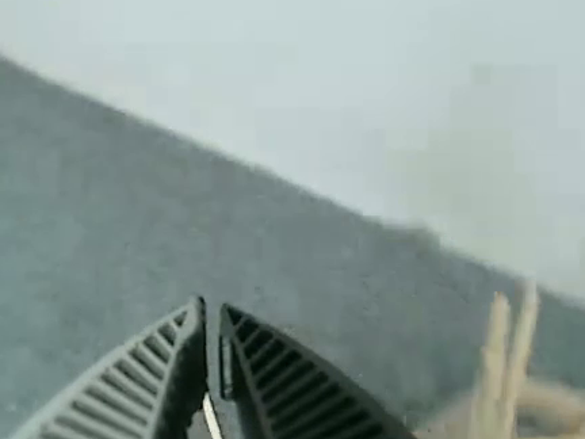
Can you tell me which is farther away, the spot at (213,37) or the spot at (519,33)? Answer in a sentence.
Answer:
Of the spot at (213,37) and the spot at (519,33), the one sitting further away is the spot at (213,37).
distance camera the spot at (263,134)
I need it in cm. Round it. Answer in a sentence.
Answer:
In camera coordinates, the spot at (263,134) has a depth of 52 cm.
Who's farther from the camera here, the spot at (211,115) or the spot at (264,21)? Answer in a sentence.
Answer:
Between the spot at (211,115) and the spot at (264,21), the greater distance from the camera belongs to the spot at (211,115).
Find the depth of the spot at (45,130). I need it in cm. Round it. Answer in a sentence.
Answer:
Looking through the camera, the spot at (45,130) is about 52 cm away.
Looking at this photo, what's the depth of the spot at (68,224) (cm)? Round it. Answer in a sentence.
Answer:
Seen from the camera, the spot at (68,224) lies at a depth of 47 cm.
